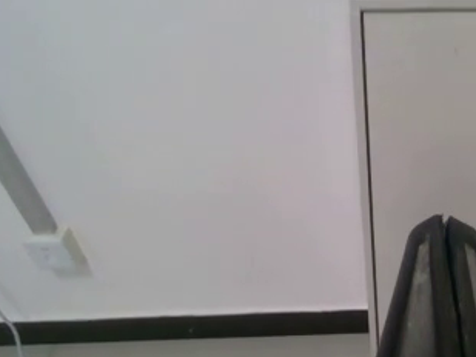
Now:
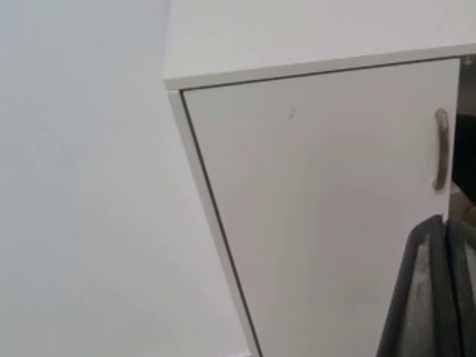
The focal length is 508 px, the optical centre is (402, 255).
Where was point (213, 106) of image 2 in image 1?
[389, 34]
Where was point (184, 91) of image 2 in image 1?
[364, 13]
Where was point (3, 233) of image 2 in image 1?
[171, 152]
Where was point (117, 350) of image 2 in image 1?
[242, 279]
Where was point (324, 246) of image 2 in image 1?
[460, 194]
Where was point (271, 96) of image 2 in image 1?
[445, 28]
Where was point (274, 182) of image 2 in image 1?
[429, 118]
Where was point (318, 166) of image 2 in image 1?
[472, 109]
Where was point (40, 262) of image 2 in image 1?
[195, 184]
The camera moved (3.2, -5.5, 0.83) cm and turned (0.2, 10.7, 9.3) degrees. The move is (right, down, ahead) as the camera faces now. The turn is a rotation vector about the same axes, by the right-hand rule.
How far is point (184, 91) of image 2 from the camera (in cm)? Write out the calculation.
In image 1: (364, 13)
Lens distortion: small
Without the rotation = (364, 13) rotated by (-0.2, -10.7, -9.3) degrees = (226, 23)
Parallax in y = 23 − 91 = -68 px
Pixels from centre = 23 − 255 = -232 px
Depth = (focal length × move down − pixels from centre × move ahead) ÷ parallax = (508 × (-5.5) − (-232) × 0.83) ÷ (-68) = (-2794 − (-192.56)) ÷ (-68) = -2601.44 ÷ (-68) = 38.3 cm
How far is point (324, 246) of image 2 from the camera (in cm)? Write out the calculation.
In image 1: (460, 194)
Lens distortion: small
Without the rotation = (460, 194) rotated by (-0.2, -10.7, -9.3) degrees = (355, 195)
Parallax in y = 195 − 246 = -51 px
Pixels from centre = 195 − 255 = -60 px
Depth = (focal length × move down − pixels from centre × move ahead) ÷ parallax = (508 × (-5.5) − (-60) × 0.83) ÷ (-51) = (-2794 − (-49.8)) ÷ (-51) = -2744.2 ÷ (-51) = 53.8 cm
